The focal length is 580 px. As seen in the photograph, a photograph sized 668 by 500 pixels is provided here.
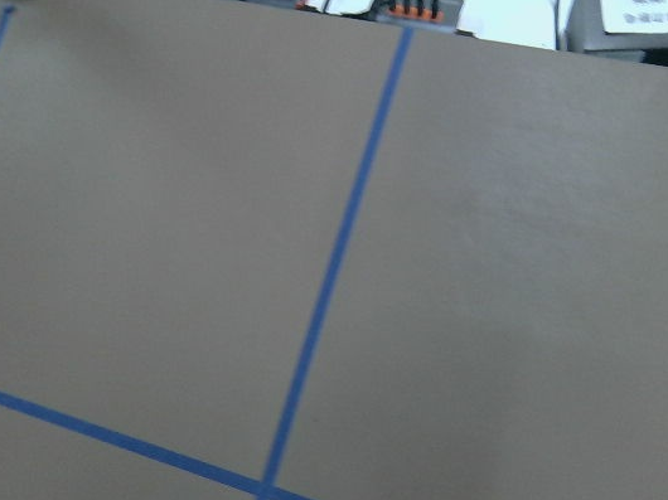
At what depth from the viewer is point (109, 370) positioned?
1.528 ft

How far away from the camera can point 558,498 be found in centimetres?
38.4

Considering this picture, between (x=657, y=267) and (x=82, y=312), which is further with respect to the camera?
(x=82, y=312)

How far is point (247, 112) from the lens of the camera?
0.519 metres

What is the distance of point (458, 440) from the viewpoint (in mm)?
406

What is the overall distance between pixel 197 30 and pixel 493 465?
45.7cm

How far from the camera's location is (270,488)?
16.44 inches

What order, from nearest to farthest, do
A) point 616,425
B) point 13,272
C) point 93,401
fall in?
point 616,425, point 93,401, point 13,272

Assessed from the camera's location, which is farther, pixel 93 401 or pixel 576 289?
pixel 93 401

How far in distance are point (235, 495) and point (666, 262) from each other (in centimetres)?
35.7

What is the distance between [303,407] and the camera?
431 mm

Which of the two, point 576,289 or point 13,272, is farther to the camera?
point 13,272

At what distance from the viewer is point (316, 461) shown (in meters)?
0.418

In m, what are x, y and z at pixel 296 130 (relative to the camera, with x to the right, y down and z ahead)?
(-0.032, -0.103, 0.506)

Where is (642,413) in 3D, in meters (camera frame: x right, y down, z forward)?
(0.211, 0.112, 0.391)

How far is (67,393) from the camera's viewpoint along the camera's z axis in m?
0.466

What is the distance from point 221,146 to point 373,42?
0.164 m

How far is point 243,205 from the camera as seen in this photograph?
19.36 inches

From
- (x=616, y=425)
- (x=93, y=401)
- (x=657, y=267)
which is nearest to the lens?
(x=616, y=425)

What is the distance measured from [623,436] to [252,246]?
307 millimetres

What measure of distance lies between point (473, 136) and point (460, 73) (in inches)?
2.40

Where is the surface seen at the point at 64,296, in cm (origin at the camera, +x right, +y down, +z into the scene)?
(-22.4, 3.9, 49.3)

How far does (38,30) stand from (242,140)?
25.7 centimetres
